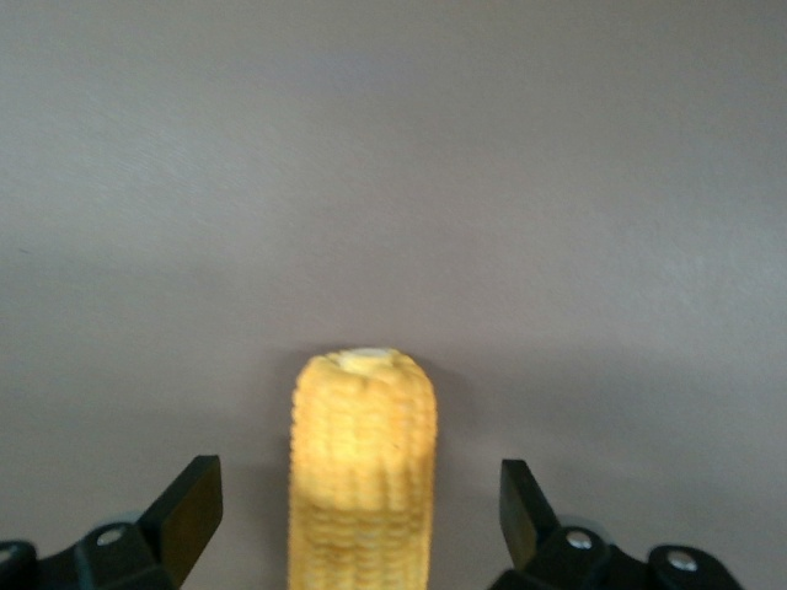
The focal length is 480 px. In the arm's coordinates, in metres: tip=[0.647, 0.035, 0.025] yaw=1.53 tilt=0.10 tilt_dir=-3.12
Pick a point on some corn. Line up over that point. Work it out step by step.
Corn: pixel (364, 406)
Where the gripper would land: (365, 470)
Error right in the image ≈ 0.001 m
Error up in the image ≈ 0.025 m
Image right, in the arm's axes = (cos(yaw), sin(yaw)) = (cos(1.53), sin(1.53)) = (0.041, 0.999)
Image up, in the arm's axes = (-sin(yaw), cos(yaw)) = (-0.999, 0.041)
Move = error right · image right + error up · image up = 0.001 · (0.041, 0.999) + 0.025 · (-0.999, 0.041) = (-0.025, 0.002) m
New position = tip + move = (0.647, 0.035) + (-0.025, 0.002) = (0.622, 0.037) m
Length of the move = √((-0.025)² + 0.002²) = 0.025 m
Lined up to begin with (within 0.02 m)? 0.025 ≥ 0.02, so no
